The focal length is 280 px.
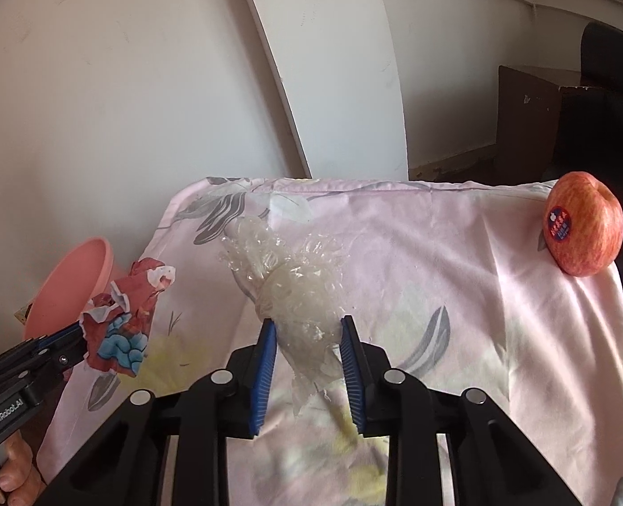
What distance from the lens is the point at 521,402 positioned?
112 millimetres

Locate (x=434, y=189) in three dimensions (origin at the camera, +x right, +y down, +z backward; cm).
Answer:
(11.4, -5.9, -23.4)

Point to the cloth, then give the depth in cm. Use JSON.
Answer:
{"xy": [439, 273], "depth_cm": 19.2}

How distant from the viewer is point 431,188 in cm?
23.5

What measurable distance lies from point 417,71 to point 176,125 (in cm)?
77.8

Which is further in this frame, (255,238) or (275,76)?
(275,76)

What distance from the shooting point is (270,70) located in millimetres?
540

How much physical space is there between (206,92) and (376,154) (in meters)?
0.45

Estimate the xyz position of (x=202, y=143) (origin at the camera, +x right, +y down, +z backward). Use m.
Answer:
(-0.272, -0.275, -0.610)

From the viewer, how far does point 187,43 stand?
43.3cm

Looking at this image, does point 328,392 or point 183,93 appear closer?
point 328,392

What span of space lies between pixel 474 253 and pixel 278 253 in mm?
152

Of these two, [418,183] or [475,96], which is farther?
[475,96]

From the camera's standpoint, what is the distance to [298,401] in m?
0.15

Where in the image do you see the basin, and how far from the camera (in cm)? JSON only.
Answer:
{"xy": [79, 273], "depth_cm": 34.2}

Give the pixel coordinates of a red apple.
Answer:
(584, 228)

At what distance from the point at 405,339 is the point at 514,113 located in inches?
25.71

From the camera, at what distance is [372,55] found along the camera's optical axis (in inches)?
18.76

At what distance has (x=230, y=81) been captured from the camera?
1.747 ft

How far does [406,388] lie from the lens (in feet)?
0.24
